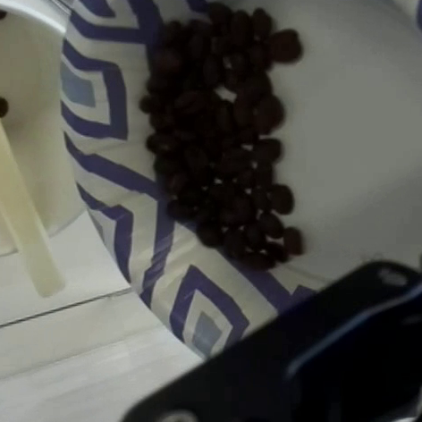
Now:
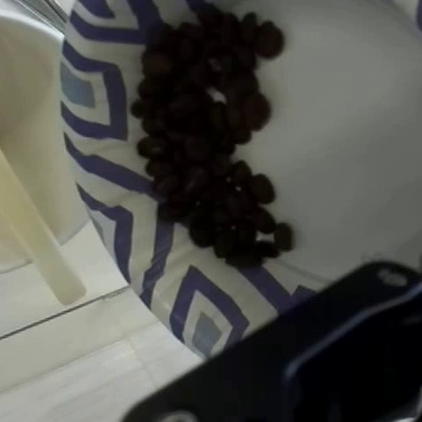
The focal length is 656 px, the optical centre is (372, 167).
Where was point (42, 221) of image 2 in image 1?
[34, 211]
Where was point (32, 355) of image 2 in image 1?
[35, 345]
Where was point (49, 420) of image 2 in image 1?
[41, 412]
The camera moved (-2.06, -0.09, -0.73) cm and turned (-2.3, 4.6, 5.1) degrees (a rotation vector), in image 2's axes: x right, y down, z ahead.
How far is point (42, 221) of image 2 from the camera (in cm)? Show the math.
Same point in image 1: (34, 211)
Lens distortion: small
Without the rotation = (34, 211) rotated by (2.3, -4.6, -5.1) degrees = (-30, 220)
Parallax in x = -30 - 42 = -72 px
Pixels from centre = -30 - 372 = -402 px
Depth = (focal length * move right - pixels from centre * move ahead) / parallax = (656 * (-2.06) - (-402) * (-0.73)) / (-72) = (-1351.36 - 293.46) / (-72) = -1644.82 / (-72) = 22.8 cm
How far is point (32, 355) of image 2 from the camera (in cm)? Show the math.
Same point in image 1: (35, 345)
Lens distortion: small
Without the rotation = (35, 345) rotated by (2.3, -4.6, -5.1) degrees = (-13, 357)
Parallax in x = -13 - 32 = -45 px
Pixels from centre = -13 - 372 = -385 px
Depth = (focal length * move right - pixels from centre * move ahead) / parallax = (656 * (-2.06) - (-385) * (-0.73)) / (-45) = (-1351.36 - 281.05) / (-45) = -1632.41 / (-45) = 36.3 cm
